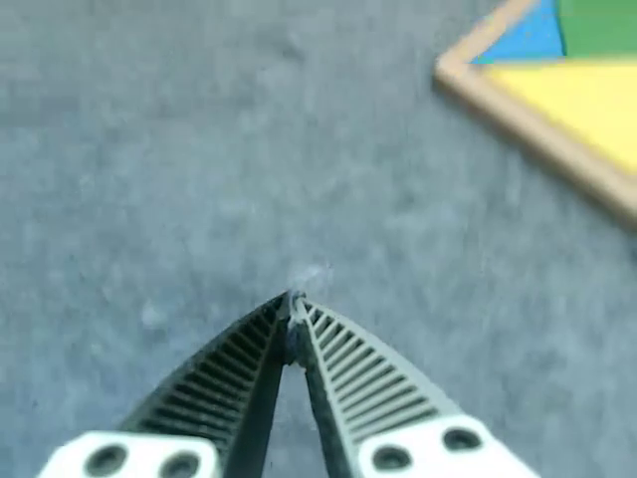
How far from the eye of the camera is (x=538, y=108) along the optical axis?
166mm

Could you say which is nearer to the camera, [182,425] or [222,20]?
[182,425]

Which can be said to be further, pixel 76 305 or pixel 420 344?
pixel 76 305

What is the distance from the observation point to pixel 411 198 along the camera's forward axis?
16.9 centimetres

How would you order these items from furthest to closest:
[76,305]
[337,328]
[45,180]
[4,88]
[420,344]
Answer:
[4,88], [45,180], [76,305], [420,344], [337,328]

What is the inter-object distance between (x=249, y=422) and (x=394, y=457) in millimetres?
31

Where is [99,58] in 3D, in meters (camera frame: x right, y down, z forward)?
(-0.104, -0.087, 0.215)

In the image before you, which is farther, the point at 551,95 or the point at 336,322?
the point at 551,95

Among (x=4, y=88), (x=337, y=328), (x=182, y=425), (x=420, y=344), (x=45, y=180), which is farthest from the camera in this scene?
(x=4, y=88)

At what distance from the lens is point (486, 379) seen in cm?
14.5

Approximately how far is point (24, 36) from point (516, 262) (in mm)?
254

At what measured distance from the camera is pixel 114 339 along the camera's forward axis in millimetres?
166

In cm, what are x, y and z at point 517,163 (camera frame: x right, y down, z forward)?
(7.4, -2.9, 16.8)

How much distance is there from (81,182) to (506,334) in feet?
0.582

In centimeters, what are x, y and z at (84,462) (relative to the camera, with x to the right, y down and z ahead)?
(-3.6, 3.5, 7.0)

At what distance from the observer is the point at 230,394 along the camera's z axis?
3.63 inches

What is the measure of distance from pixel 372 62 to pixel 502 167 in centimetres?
7.1

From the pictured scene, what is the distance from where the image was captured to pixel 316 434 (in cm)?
14.6

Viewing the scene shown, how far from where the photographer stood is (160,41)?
21.3 centimetres

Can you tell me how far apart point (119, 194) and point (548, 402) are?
17.6 centimetres

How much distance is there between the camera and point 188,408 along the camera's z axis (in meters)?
0.087

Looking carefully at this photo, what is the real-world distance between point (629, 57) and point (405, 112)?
0.085 m

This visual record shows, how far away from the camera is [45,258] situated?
7.16 inches
